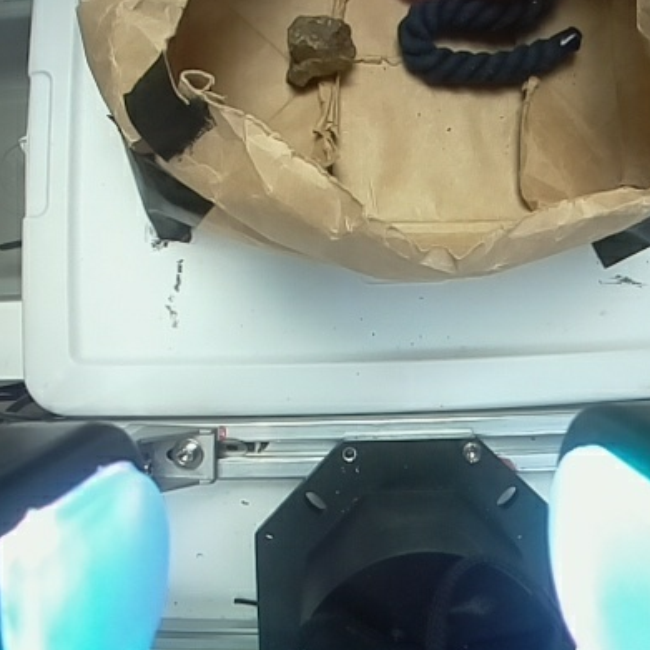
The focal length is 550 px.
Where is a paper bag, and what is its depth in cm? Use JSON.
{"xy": [383, 173], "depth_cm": 29.1}
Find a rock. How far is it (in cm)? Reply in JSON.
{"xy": [320, 39], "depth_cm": 27.0}
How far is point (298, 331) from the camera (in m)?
0.29
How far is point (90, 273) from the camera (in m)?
0.29
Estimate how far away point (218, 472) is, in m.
0.28
